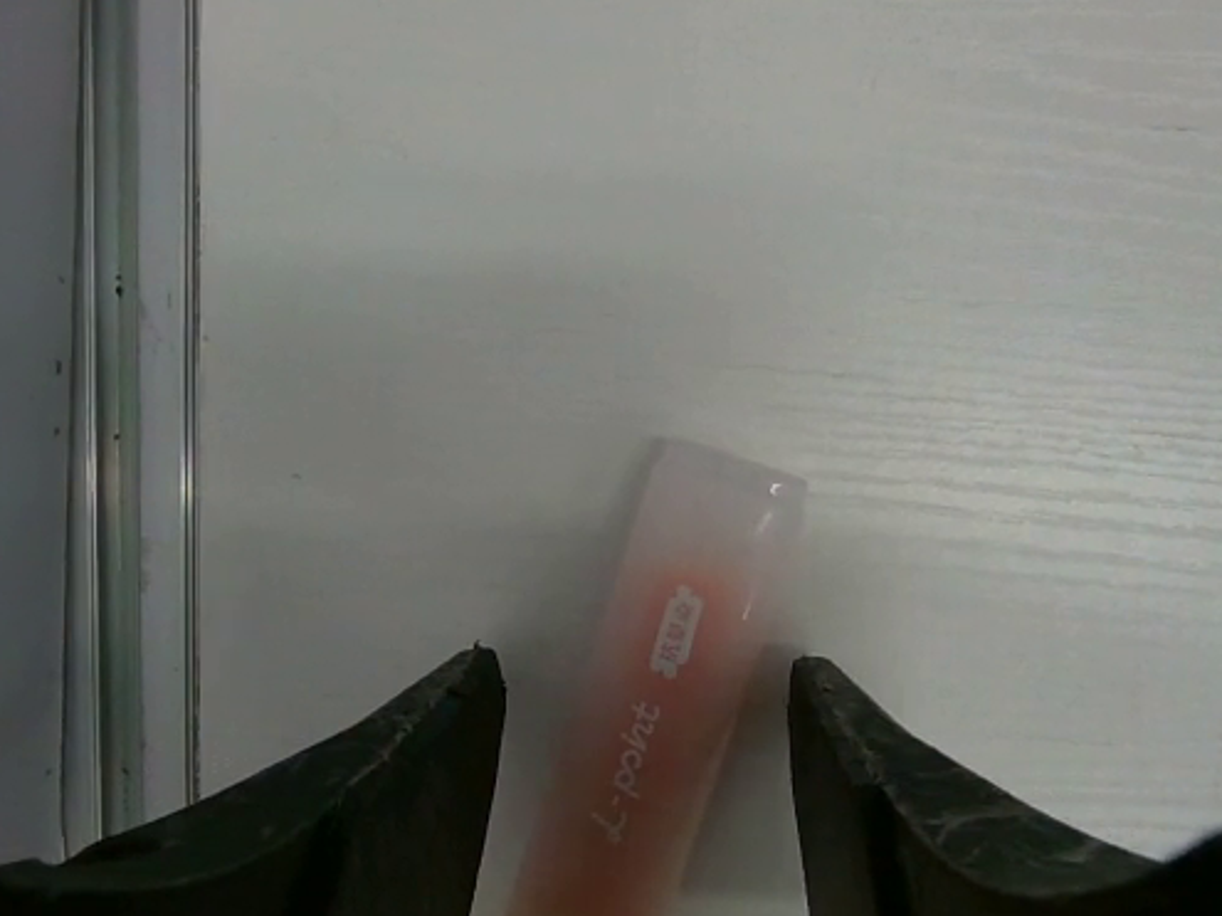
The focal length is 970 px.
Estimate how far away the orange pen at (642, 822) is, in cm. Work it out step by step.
Physical size ≈ 2.3 cm
Opposite edges: (551, 792), (692, 839)
Size in pixels = √((692 - 551)² + (839 - 792)²) = 149 px
Distance = focal length × physical size / size in pixels = 970 × 2.3 / 149 = 15.0 cm
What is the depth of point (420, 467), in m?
0.149
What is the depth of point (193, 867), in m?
0.070
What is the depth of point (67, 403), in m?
0.155
